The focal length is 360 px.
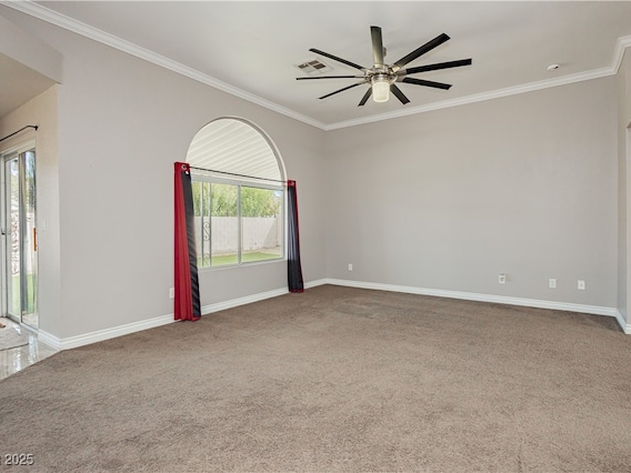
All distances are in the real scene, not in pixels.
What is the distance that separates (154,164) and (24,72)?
1369 mm

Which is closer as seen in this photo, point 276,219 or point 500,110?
point 500,110

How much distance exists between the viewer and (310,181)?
22.1 feet

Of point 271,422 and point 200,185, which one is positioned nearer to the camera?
point 271,422

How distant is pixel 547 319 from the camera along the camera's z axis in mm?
4344

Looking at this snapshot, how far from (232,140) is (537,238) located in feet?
15.6

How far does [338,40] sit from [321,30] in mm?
262

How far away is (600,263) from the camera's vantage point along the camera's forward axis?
178 inches

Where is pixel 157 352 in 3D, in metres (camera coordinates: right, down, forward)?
(-1.49, 1.10, 3.41)

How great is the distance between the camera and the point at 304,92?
5.30 m

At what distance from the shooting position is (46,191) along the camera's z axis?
12.0 feet

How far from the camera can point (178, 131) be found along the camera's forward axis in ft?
14.7

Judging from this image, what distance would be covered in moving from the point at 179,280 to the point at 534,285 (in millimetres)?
4830

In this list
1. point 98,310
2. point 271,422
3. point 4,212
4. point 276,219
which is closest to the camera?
point 271,422

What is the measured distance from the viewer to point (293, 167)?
6.37 meters

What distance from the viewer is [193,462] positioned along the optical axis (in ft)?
6.01

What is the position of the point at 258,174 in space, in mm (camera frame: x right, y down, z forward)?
(-948, -1029, 5975)

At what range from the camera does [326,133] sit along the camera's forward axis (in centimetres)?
714

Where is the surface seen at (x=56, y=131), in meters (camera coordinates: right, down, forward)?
(-2.47, -1.00, 3.48)

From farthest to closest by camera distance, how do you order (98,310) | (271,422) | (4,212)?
1. (4,212)
2. (98,310)
3. (271,422)

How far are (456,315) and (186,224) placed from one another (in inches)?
143

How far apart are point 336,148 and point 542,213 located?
376cm

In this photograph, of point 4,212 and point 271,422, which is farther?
point 4,212
